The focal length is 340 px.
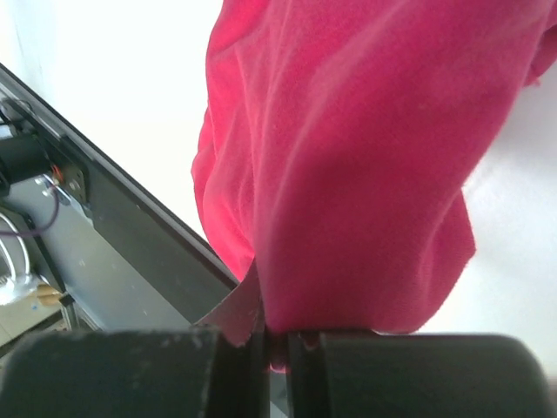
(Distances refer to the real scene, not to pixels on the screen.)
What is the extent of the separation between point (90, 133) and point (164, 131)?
14.9cm

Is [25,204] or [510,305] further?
[25,204]

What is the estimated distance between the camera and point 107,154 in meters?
0.392

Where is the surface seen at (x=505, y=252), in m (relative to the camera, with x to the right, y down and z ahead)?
(0.123, 0.024, 0.191)

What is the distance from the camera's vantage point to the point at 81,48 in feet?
1.086

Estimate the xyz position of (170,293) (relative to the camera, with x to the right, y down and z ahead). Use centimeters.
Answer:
(-16.1, 11.1, 44.2)

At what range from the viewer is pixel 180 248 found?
0.383m

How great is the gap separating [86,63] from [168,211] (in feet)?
0.574

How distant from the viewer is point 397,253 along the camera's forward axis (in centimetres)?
9.2

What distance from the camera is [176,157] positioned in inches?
12.55

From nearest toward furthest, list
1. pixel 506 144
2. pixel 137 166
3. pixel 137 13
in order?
pixel 506 144
pixel 137 13
pixel 137 166

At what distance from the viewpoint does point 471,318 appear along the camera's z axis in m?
0.219

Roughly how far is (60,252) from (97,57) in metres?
0.475

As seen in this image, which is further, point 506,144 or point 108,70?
point 108,70

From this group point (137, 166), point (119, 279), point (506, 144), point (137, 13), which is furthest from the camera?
point (119, 279)

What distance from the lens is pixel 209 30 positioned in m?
0.237

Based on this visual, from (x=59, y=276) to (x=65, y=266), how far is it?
7.8 centimetres

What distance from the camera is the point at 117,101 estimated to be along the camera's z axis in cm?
33.5

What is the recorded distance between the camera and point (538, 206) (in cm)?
17.3

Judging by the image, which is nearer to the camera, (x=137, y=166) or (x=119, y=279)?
(x=137, y=166)

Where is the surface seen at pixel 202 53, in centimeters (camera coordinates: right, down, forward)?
(-6.6, -11.9, 24.9)

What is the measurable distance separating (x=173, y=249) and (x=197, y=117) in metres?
0.177

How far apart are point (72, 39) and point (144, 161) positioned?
5.66 inches
